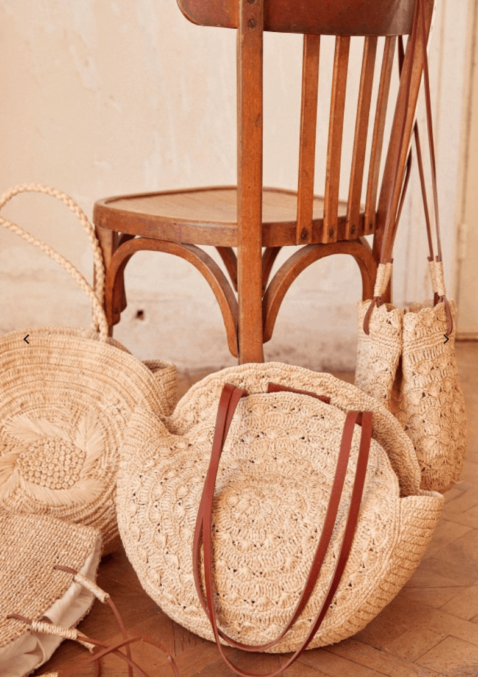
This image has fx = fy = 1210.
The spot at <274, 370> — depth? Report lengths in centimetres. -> Roughly 169.9cm from the viewpoint.
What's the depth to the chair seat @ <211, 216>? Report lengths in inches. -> Looks like 74.4in.
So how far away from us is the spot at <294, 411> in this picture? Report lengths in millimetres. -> That's 1686mm.
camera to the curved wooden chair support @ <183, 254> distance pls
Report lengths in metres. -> Approximately 1.849m.
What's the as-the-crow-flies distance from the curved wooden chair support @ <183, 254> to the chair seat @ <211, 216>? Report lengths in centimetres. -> Looks like 8.5cm.
